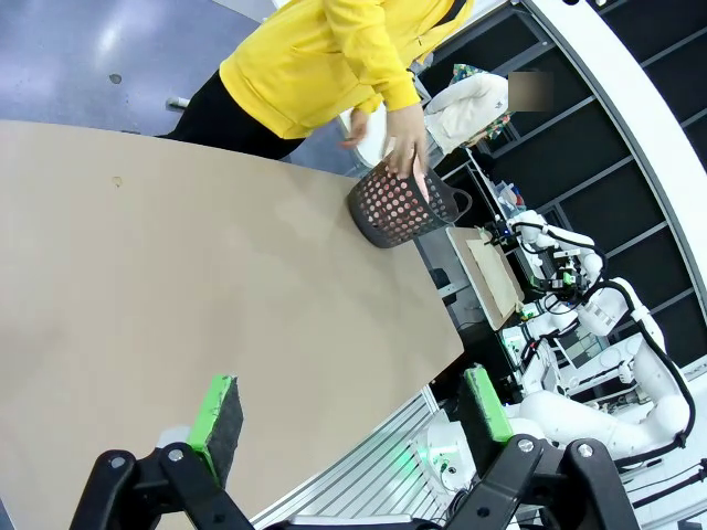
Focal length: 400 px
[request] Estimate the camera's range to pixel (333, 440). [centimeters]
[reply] Its depth is about 60.6 centimeters.
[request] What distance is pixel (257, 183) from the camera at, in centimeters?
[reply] Maybe 76.0 centimeters.
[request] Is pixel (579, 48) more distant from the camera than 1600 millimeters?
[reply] Yes.
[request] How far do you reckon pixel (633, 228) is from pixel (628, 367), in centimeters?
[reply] 196.3 centimeters or so.
